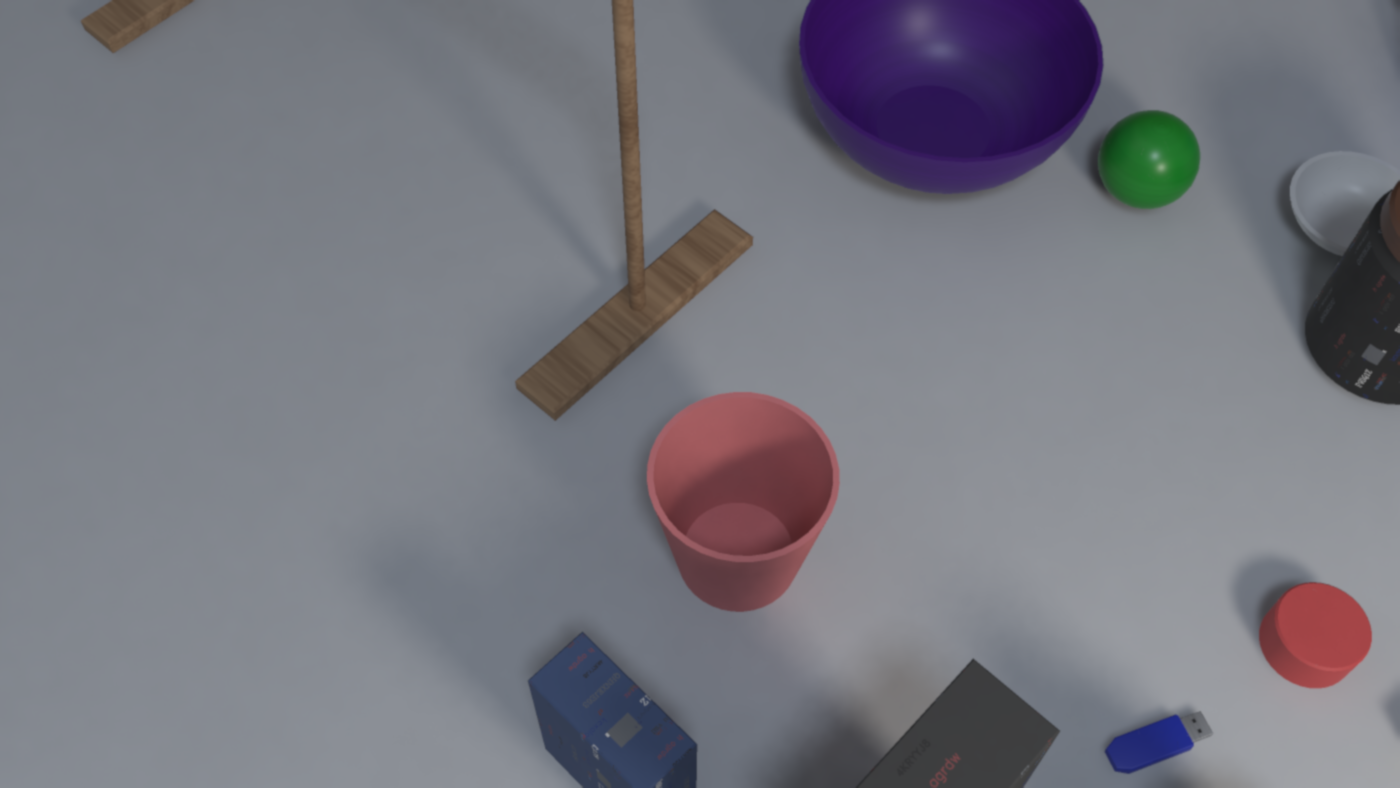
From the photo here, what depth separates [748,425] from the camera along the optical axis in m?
0.72

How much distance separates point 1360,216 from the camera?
2.851 feet

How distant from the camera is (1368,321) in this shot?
76.2cm

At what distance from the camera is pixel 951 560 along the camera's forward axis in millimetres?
757

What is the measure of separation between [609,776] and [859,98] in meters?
0.46

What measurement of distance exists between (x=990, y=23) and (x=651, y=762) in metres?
0.52

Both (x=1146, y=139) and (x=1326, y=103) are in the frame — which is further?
(x=1326, y=103)

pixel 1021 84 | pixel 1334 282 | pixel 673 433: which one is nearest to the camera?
pixel 673 433

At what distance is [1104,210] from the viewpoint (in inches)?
34.46

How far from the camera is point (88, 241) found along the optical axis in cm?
85.8

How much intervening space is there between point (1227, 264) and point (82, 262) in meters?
0.66

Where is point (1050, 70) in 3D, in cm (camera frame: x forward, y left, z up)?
(88.9, -21.0, 19.3)

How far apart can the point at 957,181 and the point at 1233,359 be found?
0.18 m

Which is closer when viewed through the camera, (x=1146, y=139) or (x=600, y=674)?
(x=600, y=674)

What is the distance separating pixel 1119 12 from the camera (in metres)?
0.96

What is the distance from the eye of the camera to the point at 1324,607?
0.72 meters

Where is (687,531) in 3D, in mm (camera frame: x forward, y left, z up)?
(759, 6, -70)

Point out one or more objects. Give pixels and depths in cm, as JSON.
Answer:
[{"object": "bowl", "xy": [1338, 195], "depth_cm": 87.7}]
